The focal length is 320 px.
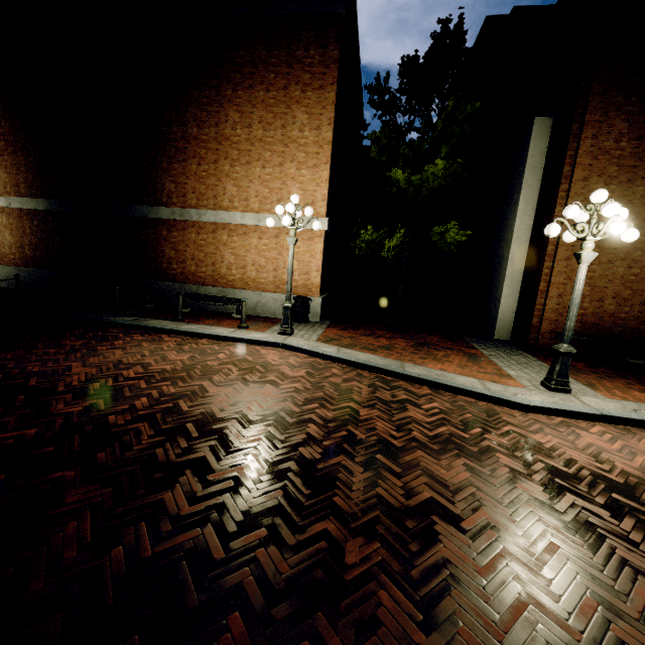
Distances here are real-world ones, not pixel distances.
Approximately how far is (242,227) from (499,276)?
9235mm

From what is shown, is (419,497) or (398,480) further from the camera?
(398,480)

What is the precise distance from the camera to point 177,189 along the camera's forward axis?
11.4 m

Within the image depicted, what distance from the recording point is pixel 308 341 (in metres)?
8.42

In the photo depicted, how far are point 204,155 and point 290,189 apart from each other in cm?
327

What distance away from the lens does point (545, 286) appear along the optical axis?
33.7 ft

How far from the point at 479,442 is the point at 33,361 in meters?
7.49

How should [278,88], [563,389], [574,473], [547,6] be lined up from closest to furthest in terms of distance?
[574,473] < [563,389] < [278,88] < [547,6]

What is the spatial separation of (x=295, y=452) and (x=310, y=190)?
909 cm

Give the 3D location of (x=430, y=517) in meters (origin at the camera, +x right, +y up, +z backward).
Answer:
(0.98, -1.76, -2.91)

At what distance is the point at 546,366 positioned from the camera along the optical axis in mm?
7969

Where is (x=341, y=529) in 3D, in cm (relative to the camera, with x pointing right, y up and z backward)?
(16, -173, -269)

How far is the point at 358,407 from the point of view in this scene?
16.6 ft

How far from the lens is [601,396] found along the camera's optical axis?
6.11 meters

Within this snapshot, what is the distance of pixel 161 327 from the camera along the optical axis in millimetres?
8508

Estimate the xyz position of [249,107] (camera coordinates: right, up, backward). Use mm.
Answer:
(-2391, 7042, -10555)

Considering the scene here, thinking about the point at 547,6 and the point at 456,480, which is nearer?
the point at 456,480

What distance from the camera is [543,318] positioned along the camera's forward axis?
10.3 m

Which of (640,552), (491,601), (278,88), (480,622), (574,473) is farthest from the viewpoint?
(278,88)

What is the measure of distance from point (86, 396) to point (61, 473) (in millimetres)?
1866

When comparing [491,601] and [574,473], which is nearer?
[491,601]

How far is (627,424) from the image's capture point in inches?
205

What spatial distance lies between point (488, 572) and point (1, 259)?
18.2 m
